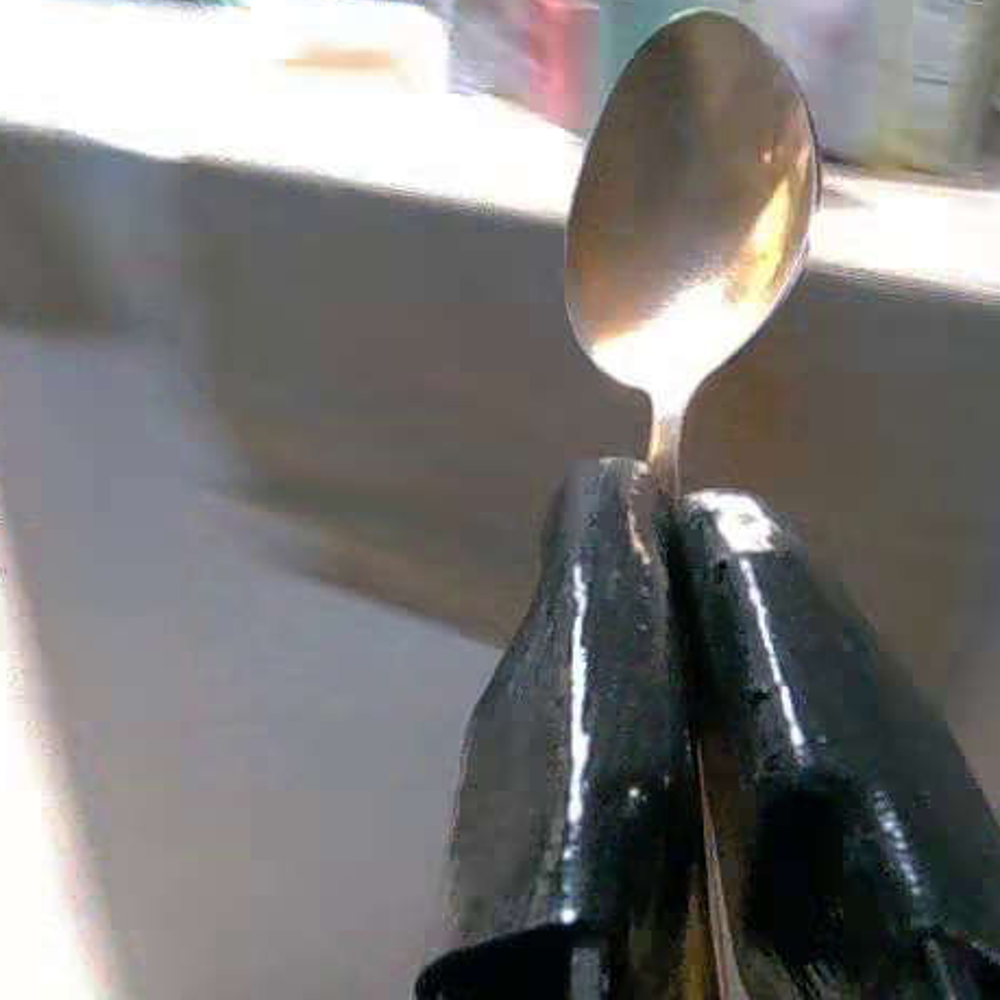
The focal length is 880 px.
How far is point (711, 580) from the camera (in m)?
0.075
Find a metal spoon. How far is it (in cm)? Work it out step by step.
Pixel: (691, 194)
Endpoints: (622, 382), (763, 40)
Size in pixels = √((763 − 622)² + (382 − 40)²) = 370 px
Actual size ≈ 5.5 cm
Depth = focal length × actual size / size in pixels = 880 × 5.5 / 370 = 13.1 cm
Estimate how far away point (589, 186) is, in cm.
13.0
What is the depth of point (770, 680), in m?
0.064
